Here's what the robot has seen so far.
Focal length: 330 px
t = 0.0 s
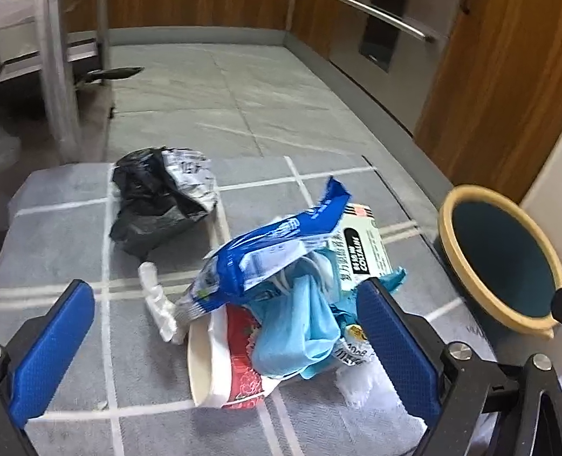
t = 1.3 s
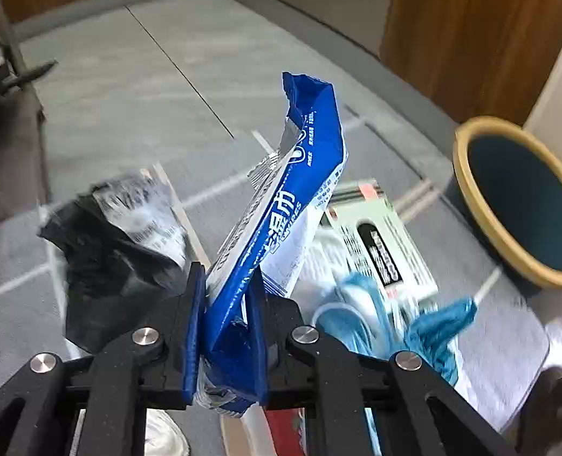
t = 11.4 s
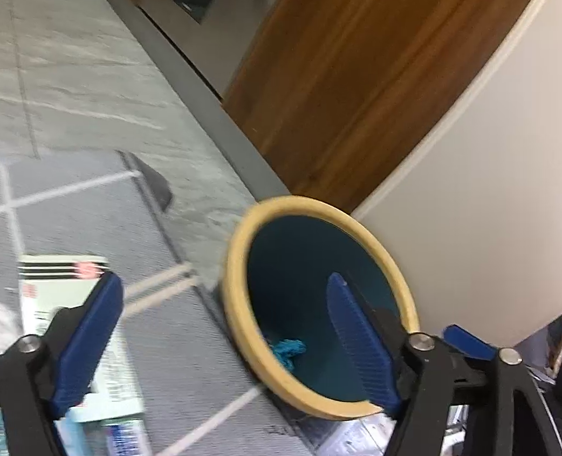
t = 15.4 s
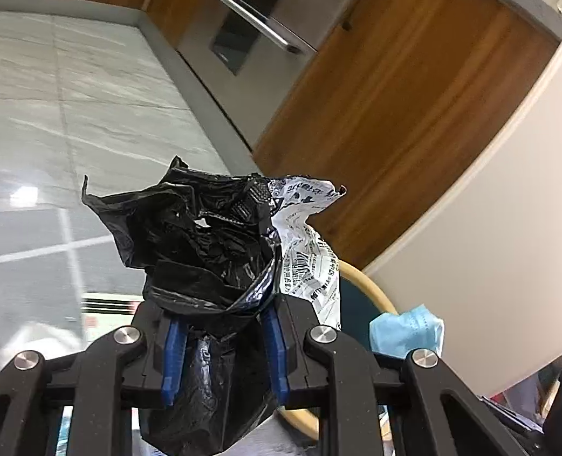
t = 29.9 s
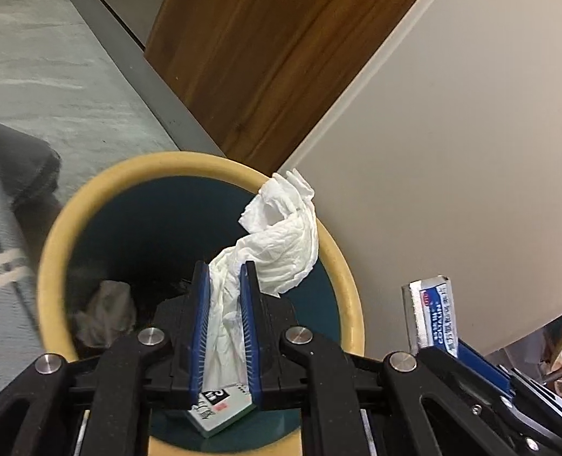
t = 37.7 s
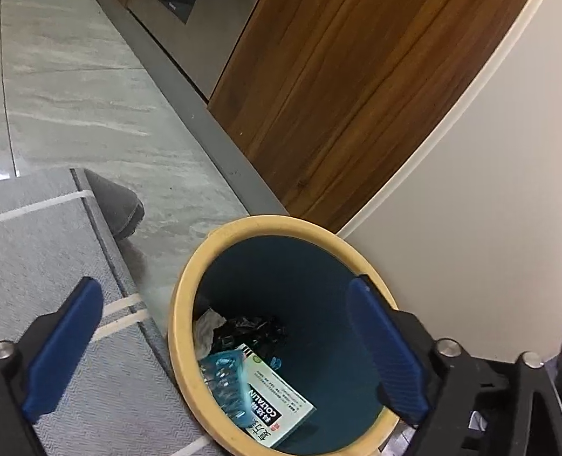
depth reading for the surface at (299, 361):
46 cm
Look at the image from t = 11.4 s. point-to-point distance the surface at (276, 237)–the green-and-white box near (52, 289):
27 cm
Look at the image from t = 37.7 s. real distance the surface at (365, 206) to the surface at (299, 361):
24 cm
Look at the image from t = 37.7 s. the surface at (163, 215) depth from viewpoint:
61 cm
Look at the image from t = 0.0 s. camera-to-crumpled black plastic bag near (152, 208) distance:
31 cm
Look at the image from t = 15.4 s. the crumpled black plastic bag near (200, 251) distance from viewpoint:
10 cm
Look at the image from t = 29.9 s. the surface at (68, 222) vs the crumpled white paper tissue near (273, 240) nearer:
the crumpled white paper tissue near (273, 240)
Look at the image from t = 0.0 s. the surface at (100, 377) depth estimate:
22 cm
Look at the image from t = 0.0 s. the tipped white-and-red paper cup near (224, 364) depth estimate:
21 cm
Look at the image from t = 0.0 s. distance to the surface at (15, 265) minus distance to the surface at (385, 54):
-68 cm
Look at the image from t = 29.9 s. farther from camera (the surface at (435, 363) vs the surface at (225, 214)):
the surface at (225, 214)
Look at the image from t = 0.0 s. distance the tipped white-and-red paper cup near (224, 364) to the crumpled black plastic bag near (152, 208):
17 cm
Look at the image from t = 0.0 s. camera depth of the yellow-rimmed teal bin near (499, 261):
51 cm
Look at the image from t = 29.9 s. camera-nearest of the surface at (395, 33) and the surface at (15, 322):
the surface at (15, 322)
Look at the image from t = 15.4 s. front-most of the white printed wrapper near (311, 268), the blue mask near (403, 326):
the white printed wrapper
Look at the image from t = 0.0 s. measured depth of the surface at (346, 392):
26 cm
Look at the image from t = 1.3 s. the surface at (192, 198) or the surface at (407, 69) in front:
the surface at (192, 198)
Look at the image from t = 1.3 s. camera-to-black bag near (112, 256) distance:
21 cm
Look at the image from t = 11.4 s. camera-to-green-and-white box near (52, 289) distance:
19 cm
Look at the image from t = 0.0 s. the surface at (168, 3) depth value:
125 cm
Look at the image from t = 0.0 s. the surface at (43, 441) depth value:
17 cm
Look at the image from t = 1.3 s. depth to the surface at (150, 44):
93 cm
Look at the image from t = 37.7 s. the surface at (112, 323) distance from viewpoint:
23 cm
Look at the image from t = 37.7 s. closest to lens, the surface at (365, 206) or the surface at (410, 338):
the surface at (410, 338)
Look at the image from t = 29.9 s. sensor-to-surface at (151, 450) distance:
14 cm
